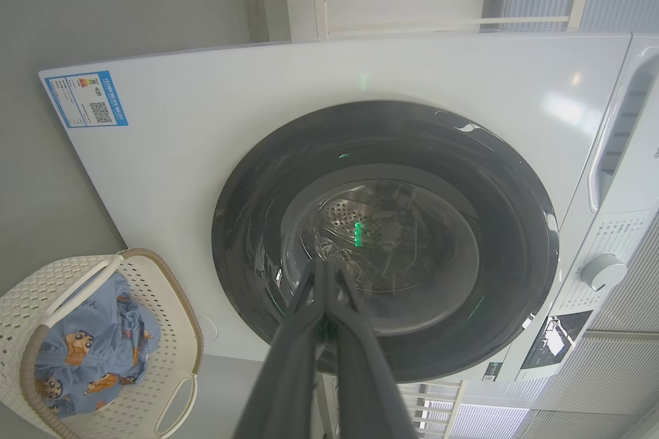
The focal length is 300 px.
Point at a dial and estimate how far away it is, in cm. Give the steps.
Pixel: (602, 271)
Edges: (589, 286), (618, 258)
Apparent size = √((618 - 589)² + (286 - 258)²) = 40 px
True size ≈ 4.9 cm
Depth = focal length · true size / apparent size = 300 · 4.9 / 40 = 36.8 cm
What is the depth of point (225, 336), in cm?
59.9
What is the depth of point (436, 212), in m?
0.41
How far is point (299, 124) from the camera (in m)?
0.33
